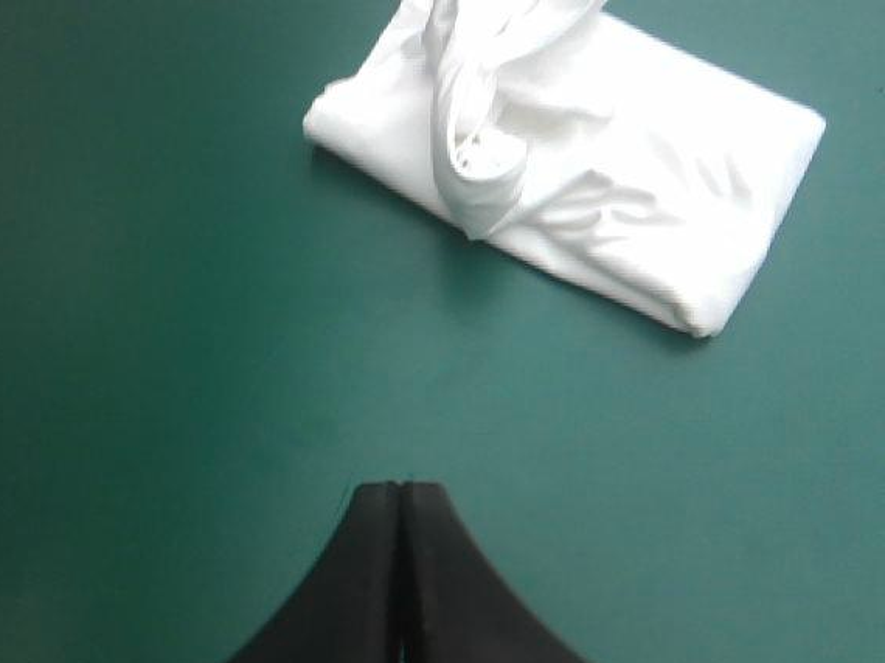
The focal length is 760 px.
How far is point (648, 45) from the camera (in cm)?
47.1
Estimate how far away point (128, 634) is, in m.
0.390
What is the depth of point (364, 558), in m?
0.094
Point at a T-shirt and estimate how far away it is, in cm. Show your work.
Pixel: (621, 201)
Edge pixels: (378, 36), (770, 242)
Apparent size = sqrt((770 - 378)**2 + (242 - 36)**2) = 443 px
Actual size ~ 27.0 cm
Depth = focal length * actual size / apparent size = 760 * 27.0 / 443 = 46.3 cm
